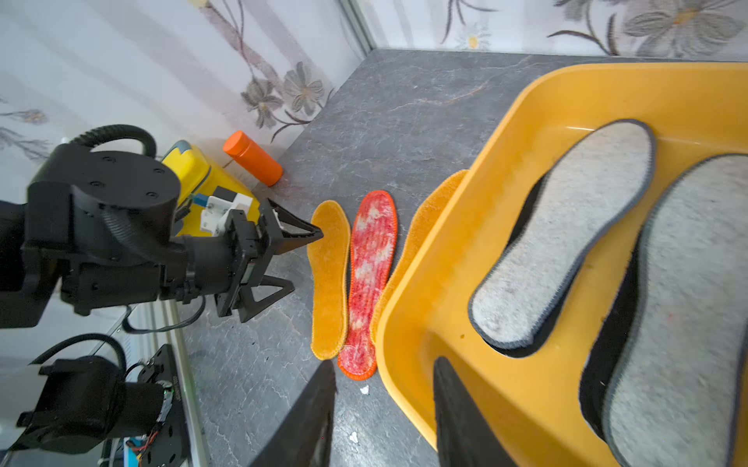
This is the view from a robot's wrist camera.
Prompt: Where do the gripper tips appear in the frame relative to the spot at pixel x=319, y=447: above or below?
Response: The gripper tips appear above the spot at pixel x=319, y=447 in the frame.

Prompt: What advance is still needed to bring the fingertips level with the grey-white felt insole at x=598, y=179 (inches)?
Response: Still 7 inches.

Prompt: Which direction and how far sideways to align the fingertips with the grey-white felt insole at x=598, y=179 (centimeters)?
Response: 21 centimeters to the right, more or less.

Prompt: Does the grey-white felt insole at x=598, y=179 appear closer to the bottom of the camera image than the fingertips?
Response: No.

